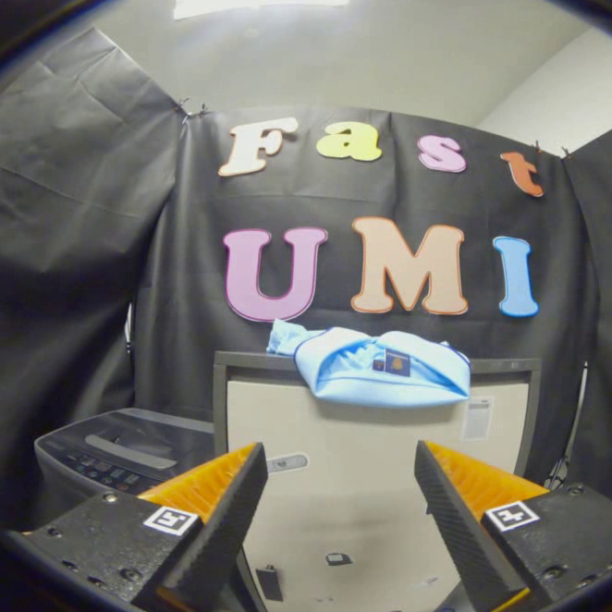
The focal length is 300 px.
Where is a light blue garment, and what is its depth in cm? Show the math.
Pixel: (391, 371)
Edge pixels: (295, 360), (469, 377)
Apparent size = sqrt((469 - 295)**2 + (377 - 360)**2) = 175 px
Actual size ~ 17.1 cm
Depth = focal length * actual size / apparent size = 300 * 17.1 / 175 = 29.3 cm
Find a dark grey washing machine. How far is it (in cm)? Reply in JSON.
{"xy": [124, 449], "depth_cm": 38.9}
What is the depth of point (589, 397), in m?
0.82
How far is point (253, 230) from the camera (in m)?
0.81
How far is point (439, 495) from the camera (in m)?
0.10
